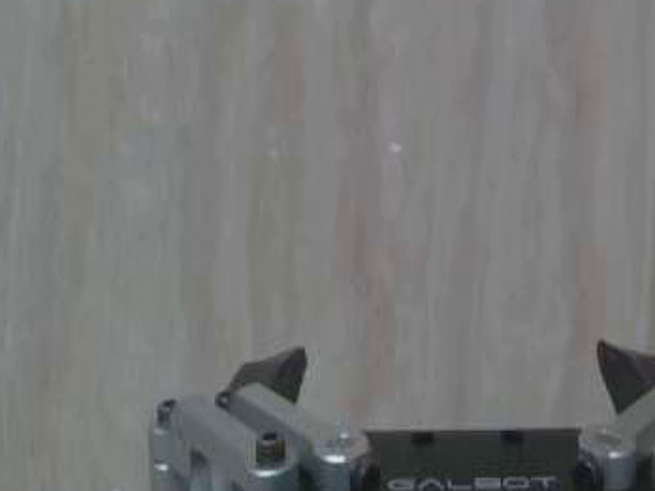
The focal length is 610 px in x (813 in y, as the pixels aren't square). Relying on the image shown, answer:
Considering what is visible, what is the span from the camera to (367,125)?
23.59 inches

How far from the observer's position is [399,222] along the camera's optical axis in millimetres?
602

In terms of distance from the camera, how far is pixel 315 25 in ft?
1.96

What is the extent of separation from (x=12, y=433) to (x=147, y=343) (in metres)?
0.14

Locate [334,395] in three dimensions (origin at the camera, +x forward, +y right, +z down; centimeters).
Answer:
(61.8, 1.0, 11.0)

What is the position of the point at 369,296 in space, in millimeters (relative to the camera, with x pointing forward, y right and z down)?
(609, 44, 37)

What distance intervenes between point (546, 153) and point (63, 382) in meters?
0.50

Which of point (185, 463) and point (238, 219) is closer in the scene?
point (185, 463)

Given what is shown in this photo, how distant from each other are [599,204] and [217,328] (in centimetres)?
39.1

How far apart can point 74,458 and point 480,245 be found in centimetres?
42.4

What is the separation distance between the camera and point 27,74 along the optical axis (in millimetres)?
632

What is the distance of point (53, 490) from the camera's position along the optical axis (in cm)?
65.0

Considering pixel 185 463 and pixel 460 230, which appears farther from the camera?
pixel 460 230

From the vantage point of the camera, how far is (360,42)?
59.5cm

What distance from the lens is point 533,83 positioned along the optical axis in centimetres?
57.8

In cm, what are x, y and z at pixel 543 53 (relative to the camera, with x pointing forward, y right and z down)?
(57.6, 21.6, -14.5)

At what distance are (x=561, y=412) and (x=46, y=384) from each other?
0.50 meters

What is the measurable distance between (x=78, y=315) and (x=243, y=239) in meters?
0.17

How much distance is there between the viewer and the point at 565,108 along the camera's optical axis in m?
0.58

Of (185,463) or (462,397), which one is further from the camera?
(462,397)

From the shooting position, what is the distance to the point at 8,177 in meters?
0.64
